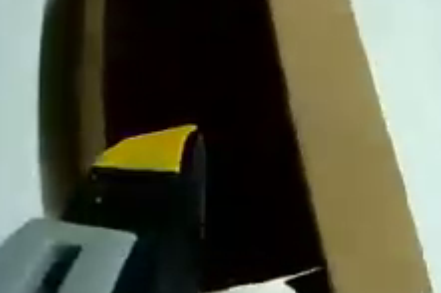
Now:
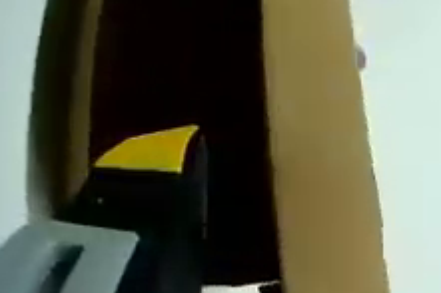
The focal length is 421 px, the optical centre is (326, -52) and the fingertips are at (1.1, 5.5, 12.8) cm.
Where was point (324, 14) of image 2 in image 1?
[329, 7]
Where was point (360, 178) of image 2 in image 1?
[385, 165]
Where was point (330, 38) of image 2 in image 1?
[338, 30]
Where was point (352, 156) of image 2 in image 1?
[375, 144]
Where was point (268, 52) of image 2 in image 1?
[281, 47]
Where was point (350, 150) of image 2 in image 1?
[372, 138]
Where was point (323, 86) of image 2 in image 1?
[339, 77]
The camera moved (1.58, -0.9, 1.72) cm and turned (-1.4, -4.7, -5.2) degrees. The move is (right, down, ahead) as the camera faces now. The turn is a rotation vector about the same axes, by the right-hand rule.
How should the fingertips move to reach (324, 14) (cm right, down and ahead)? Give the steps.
Same point in image 1: (329, 7)
Lens distortion: small
Without the rotation = (329, 7) rotated by (1.4, 4.7, 5.2) degrees = (359, -2)
Disparity in x = 359 − 324 = 35 px
Pixels from centre = 359 − 326 = 33 px
Depth = (focal length × move right − pixels from centre × move ahead) / disparity = (421 × 1.58 − 33 × 1.72) / 35 = (665.18 − 56.76) / 35 = 608.42 / 35 = 17.4 cm
Right of the camera = (x − centre x) × depth / focal length = (324 − 326) × 17.4 / 421 = -0.1 cm
Down from the camera = (y − centre y) × depth / focal length = (14 − (-52)) × 17.4 / 421 = 2.7 cm
From the fingertips = (right, down, depth) − fingertips = (-0.1, 2.7, 17.4) − (1.1, 5.5, 12.8) = (-1.2, -2.8, 4.6) cm
Between the fingers? no
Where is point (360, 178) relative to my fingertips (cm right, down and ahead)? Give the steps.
Same point in image 1: (385, 165)
Lens distortion: too large to triangulate
Estimated depth ≈ 14.0 cm
Right of the camera ≈ 1.2 cm
Down from the camera ≈ 8.6 cm
From the fingertips = (right, down, depth) − fingertips = (1.2, 8.6, 14.0) − (1.1, 5.5, 12.8) = (0.1, 3.1, 1.2) cm
Between the fingers? no
